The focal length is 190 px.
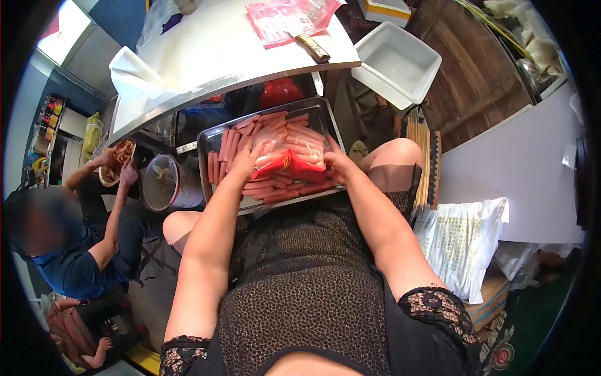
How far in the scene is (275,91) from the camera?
744 millimetres

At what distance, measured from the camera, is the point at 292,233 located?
444 mm

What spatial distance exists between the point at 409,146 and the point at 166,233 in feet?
2.156

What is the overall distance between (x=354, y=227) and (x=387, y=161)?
177 mm

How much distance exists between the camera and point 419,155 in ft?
1.295

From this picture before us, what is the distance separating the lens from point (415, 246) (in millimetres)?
281

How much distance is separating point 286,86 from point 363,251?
679mm

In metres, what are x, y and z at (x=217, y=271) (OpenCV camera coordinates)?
(-0.136, 0.151, 0.280)

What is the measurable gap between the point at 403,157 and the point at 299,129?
288 mm

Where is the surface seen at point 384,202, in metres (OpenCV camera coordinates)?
(0.179, 0.042, 0.369)

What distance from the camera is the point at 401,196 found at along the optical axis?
0.398 meters

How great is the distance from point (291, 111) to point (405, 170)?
418mm

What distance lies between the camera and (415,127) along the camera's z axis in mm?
624

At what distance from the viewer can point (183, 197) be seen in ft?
2.389

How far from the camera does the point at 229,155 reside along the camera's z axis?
617 millimetres

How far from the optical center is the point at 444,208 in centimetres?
61.6

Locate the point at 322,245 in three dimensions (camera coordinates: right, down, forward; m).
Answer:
(0.051, 0.133, 0.390)
